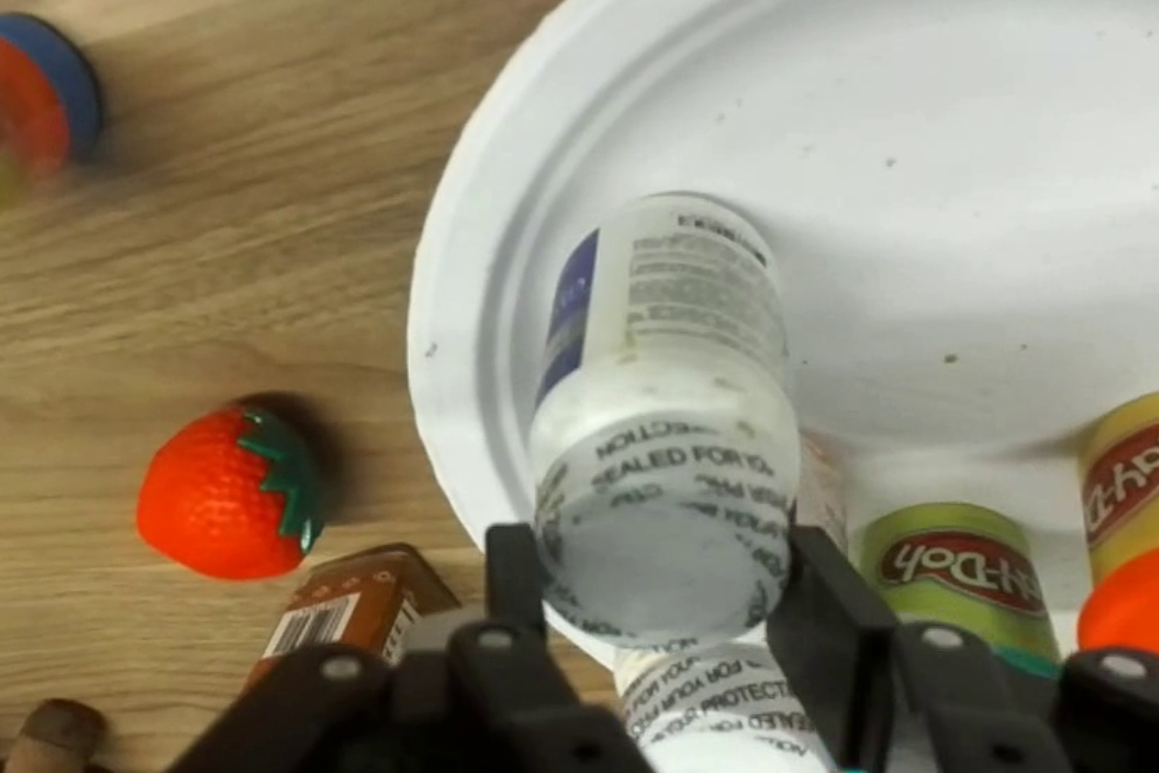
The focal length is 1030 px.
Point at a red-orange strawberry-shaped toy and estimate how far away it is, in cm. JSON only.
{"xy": [227, 497], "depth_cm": 24.9}
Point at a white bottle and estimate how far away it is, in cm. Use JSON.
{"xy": [664, 427], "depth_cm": 15.6}
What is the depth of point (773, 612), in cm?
16.8
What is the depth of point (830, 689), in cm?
14.2
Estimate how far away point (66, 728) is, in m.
0.40
